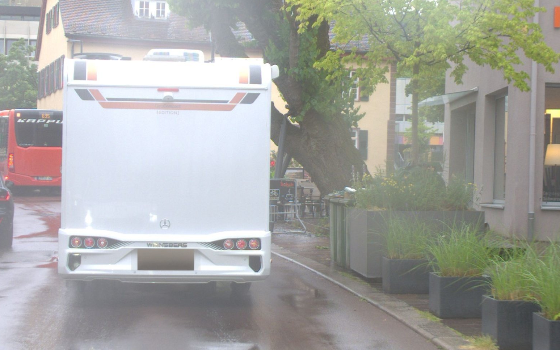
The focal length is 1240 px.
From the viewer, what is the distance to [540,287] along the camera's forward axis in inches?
392

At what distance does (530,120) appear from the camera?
2366cm

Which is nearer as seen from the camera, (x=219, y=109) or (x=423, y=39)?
(x=219, y=109)

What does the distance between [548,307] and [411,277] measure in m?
5.52

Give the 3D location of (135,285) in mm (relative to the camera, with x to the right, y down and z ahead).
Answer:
(-1483, 1125, 12712)

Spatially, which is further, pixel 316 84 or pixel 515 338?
pixel 316 84

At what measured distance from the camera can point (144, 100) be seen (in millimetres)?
12695

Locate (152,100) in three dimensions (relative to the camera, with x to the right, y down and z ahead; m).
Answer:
(-1.30, -0.76, 12.72)

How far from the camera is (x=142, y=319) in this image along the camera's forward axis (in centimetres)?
1261

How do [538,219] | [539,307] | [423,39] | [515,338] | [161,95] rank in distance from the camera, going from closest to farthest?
[539,307]
[515,338]
[161,95]
[423,39]
[538,219]

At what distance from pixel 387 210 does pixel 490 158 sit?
12638 mm

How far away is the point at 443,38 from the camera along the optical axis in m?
14.9

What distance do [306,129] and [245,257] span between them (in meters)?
13.3

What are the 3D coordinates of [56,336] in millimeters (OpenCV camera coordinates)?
(-2260, 1622, 12465)

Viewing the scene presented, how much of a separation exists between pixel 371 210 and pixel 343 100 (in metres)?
10.2

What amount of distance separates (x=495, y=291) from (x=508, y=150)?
57.6 ft

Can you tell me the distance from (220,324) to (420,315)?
2127mm

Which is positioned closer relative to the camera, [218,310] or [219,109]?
[219,109]

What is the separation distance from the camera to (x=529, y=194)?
931 inches

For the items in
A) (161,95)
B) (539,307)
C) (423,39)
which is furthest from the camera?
(423,39)

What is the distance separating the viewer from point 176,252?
12.7 metres

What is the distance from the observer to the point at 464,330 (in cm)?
1158

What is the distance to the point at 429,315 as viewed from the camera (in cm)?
1225
